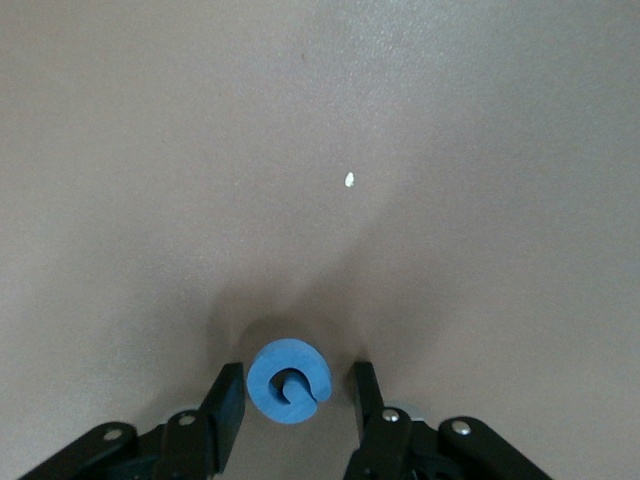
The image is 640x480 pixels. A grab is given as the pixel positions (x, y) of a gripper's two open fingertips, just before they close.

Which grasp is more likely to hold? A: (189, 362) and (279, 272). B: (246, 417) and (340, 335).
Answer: B

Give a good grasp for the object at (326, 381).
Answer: [[225, 359], [358, 393]]

